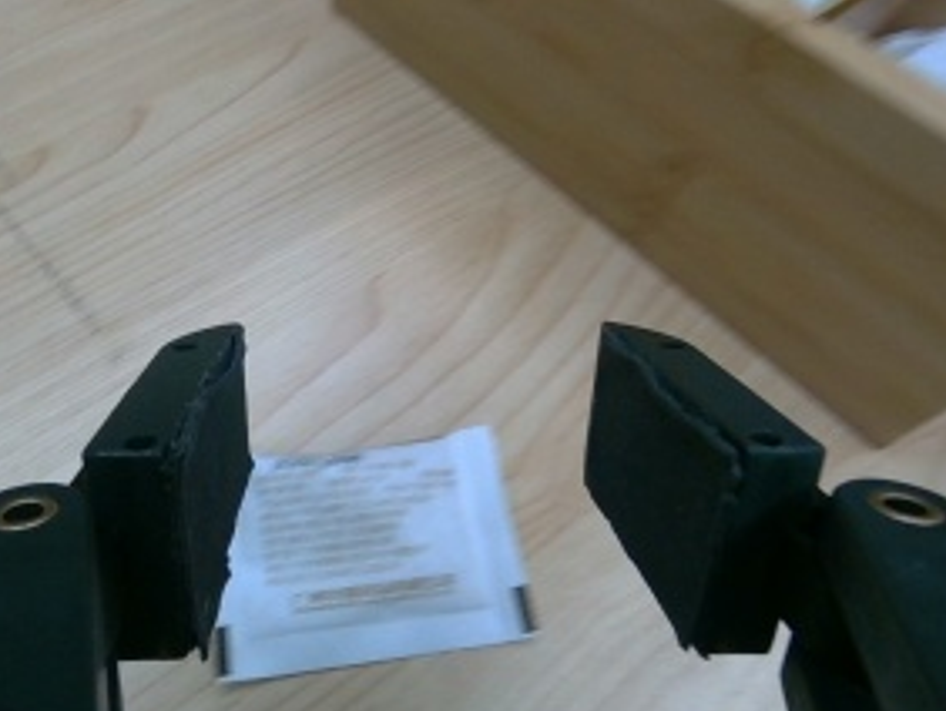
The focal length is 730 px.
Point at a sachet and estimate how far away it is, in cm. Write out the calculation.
Location: (384, 534)
Edge pixels: (348, 454), (377, 660)
Apparent span = √((377 − 348)² + (660 − 454)²) = 208 px
True span ≈ 4.5 cm
Distance from the camera = focal length × true span ÷ apparent span = 730 × 4.5 ÷ 208 = 15.8 cm
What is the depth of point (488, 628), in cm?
16.0
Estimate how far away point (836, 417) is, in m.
0.196
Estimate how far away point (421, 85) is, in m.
0.247
